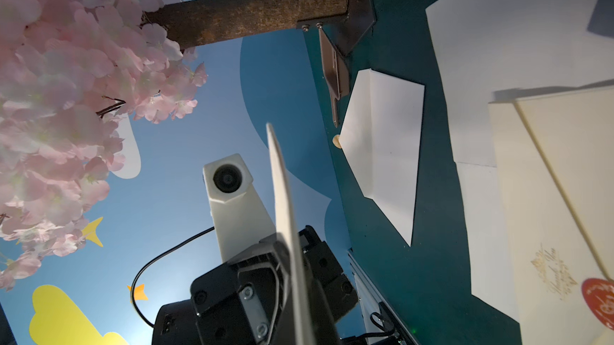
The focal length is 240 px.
How much reach is still needed along the approach axis to get level with the cream envelope at (566, 137)? (Unit: centimetres) Return JSON. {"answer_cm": 6.5}
What's the sideways correction so the jaws line up with the paper at (484, 216)? (Unit: centimetres) Return JSON. Count right as positive. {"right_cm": 15.7}
In the image from the wrist camera, what shift lines the gripper up on the cream envelope at (566, 137)? (Unit: centimetres) Return JSON. Count right and down as positive. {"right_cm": 14.9, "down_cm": -4.0}
In the direction the gripper is pointing, how far off is the paper at (484, 216)? (Unit: centimetres) Return JSON. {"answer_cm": 10.2}
